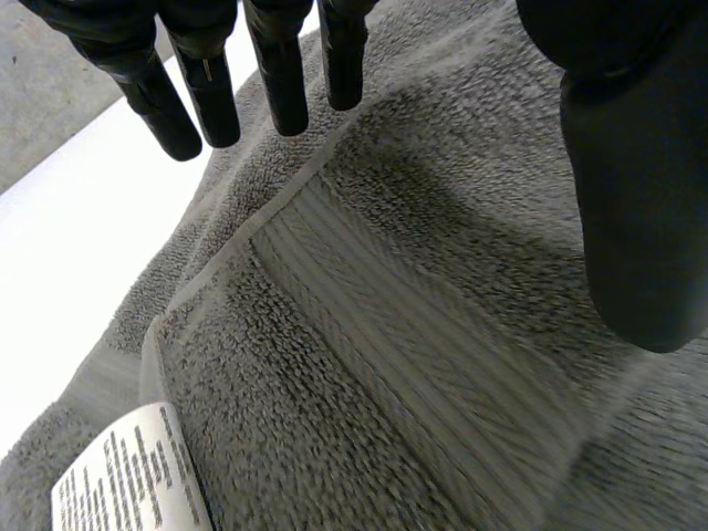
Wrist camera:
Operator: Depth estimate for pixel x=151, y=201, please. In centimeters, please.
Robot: 41.0 cm.
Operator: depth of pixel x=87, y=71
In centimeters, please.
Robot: 56.4 cm.
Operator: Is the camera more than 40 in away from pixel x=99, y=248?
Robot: No.
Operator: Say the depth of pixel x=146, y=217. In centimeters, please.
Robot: 39.7 cm.
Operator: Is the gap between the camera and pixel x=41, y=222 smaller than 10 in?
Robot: No.
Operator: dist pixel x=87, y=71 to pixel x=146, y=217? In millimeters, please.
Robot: 313 mm.
